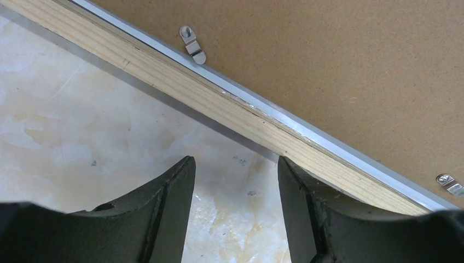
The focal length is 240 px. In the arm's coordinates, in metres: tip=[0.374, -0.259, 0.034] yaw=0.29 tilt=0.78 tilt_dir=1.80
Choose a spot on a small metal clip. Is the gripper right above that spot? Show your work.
Small metal clip: pixel (189, 38)
Where the gripper would land: (234, 157)
Offset right in the image ≈ -0.029 m
Offset up in the image ≈ 0.077 m
Image right, in the arm's axes = (cos(yaw), sin(yaw)) = (cos(0.29), sin(0.29)) = (0.958, 0.286)
Image up, in the arm's axes = (-sin(yaw), cos(yaw)) = (-0.286, 0.958)
Move = offset right · image right + offset up · image up = -0.029 · (0.958, 0.286) + 0.077 · (-0.286, 0.958) = (-0.050, 0.065) m
New position = tip + move = (0.374, -0.259) + (-0.050, 0.065) = (0.324, -0.194) m
Distance to move = √((-0.050)² + 0.065²) = 0.082 m
Lined up (within 0.02 m)? 0.082 ≥ 0.02, so no
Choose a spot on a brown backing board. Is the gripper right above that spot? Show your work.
Brown backing board: pixel (355, 61)
Where the gripper would land: (234, 157)
Offset right in the image ≈ 0.076 m
Offset up in the image ≈ 0.064 m
Image right, in the arm's axes = (cos(yaw), sin(yaw)) = (cos(0.29), sin(0.29)) = (0.958, 0.286)
Image up, in the arm's axes = (-sin(yaw), cos(yaw)) = (-0.286, 0.958)
Move = offset right · image right + offset up · image up = 0.076 · (0.958, 0.286) + 0.064 · (-0.286, 0.958) = (0.055, 0.083) m
New position = tip + move = (0.374, -0.259) + (0.055, 0.083) = (0.429, -0.176) m
Distance to move = √(0.055² + 0.083²) = 0.100 m
Lined up (within 0.02 m)? 0.100 ≥ 0.02, so no
